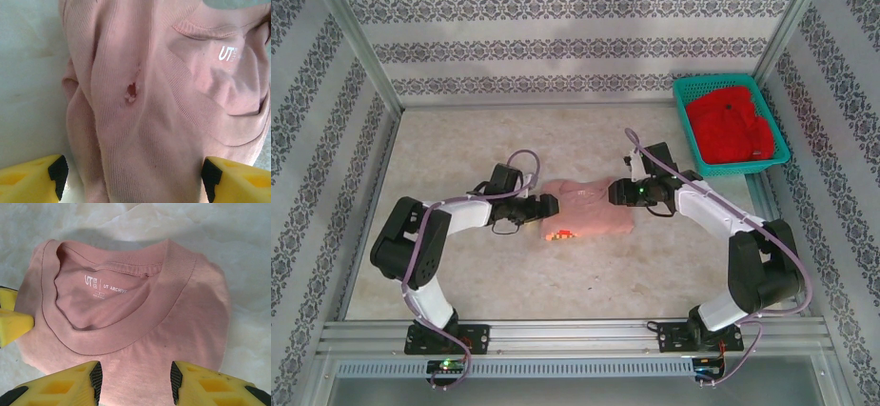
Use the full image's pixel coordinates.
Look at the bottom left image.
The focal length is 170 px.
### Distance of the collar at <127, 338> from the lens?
16.0 cm

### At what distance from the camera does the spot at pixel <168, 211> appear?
18.9 cm

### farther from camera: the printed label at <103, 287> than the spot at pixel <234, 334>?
yes

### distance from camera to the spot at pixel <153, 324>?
15.5 cm

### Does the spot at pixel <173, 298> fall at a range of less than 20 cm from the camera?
yes

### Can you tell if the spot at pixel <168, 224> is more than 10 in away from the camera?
no

